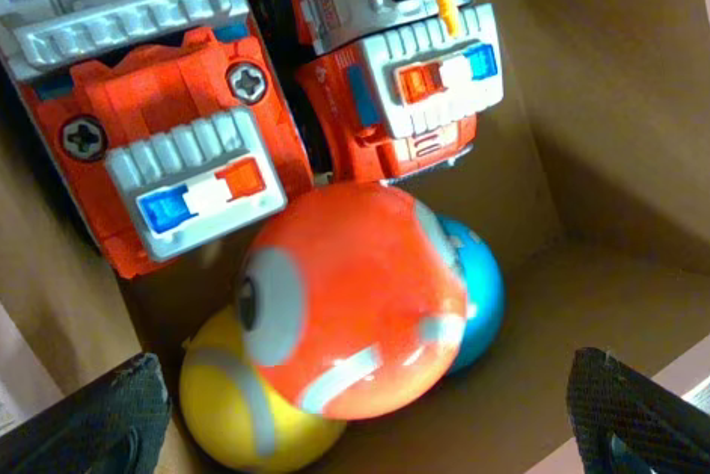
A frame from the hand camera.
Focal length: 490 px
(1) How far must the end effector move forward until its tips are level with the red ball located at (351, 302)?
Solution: Estimated 18 mm.
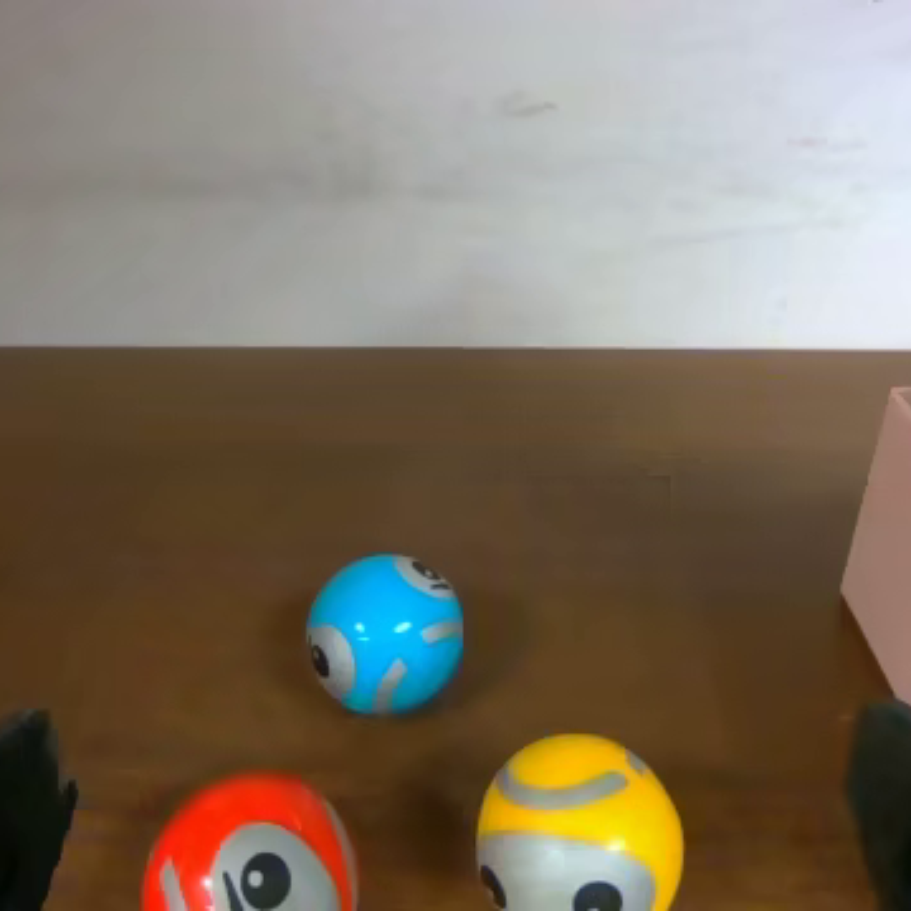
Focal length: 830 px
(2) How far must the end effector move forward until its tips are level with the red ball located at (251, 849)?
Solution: Estimated 72 mm.
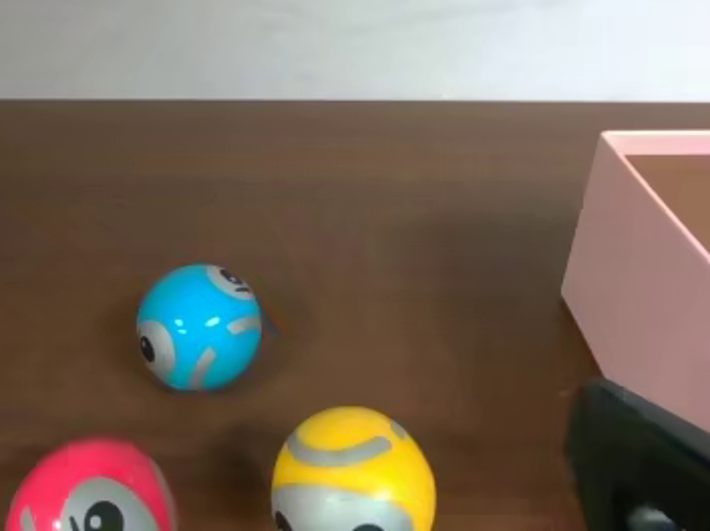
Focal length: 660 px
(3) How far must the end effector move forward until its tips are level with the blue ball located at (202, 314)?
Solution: Estimated 168 mm.
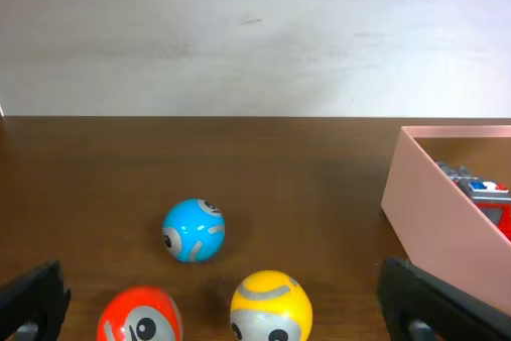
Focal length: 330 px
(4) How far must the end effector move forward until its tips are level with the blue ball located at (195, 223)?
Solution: Estimated 168 mm.
